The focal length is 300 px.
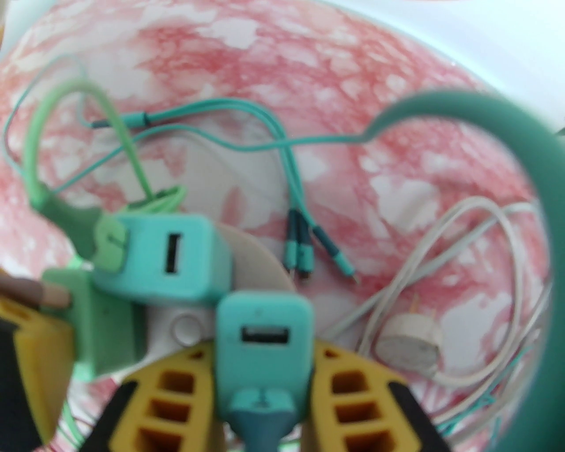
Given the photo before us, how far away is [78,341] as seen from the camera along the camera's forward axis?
0.072 meters

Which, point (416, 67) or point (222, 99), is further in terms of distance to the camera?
point (416, 67)

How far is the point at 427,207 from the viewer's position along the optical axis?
169mm

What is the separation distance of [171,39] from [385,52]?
0.599ft

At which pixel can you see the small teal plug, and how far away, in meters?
(263, 322), 0.071 meters

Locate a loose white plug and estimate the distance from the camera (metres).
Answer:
(410,344), 0.116 metres

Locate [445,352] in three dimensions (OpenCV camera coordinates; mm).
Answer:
(114, 88, 142)

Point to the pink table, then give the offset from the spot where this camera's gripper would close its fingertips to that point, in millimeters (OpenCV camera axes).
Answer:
(309, 88), offset (29, -136, 101)

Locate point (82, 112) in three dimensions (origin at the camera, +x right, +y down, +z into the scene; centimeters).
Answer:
(-14.1, -7.9, 18.4)

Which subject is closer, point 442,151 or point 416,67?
point 442,151

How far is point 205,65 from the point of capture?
7.70 inches

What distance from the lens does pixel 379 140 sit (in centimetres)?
18.1

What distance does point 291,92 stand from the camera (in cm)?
18.9

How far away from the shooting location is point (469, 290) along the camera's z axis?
0.153 metres

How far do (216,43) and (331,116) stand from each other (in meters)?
0.111

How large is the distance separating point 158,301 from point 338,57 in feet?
0.690

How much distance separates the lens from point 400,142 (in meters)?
0.181

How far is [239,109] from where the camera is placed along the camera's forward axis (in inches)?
7.15

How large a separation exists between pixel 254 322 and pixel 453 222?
162 millimetres

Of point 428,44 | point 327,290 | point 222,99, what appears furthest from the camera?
point 428,44
